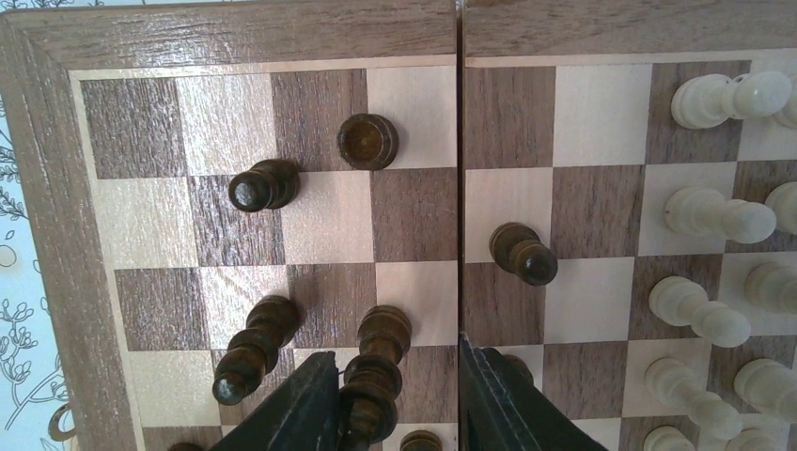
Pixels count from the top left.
pointing line of jaws within 2 cm of the dark pawn at 522,254
Answer yes or no. Answer: no
Check the distance from my fingertips to the square checkered wooden board at 350,251. Answer: 5.1 cm
How far in front of the tool tip does the dark pawn at 522,254 sit along the tool axis, ignoring sideways offset? Answer: 2.5 cm
